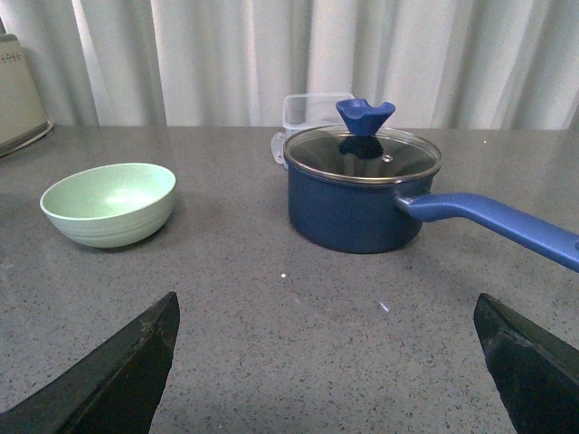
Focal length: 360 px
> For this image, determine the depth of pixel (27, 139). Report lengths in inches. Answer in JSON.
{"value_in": 27.1}
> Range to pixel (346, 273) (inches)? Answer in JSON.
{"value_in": 14.0}
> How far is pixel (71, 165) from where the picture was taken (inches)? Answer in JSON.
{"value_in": 23.7}
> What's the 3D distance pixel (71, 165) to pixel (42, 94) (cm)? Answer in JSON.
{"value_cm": 28.5}
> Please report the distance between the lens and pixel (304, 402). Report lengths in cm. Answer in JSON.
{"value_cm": 24.0}
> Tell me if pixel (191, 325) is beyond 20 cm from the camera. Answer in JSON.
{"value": true}
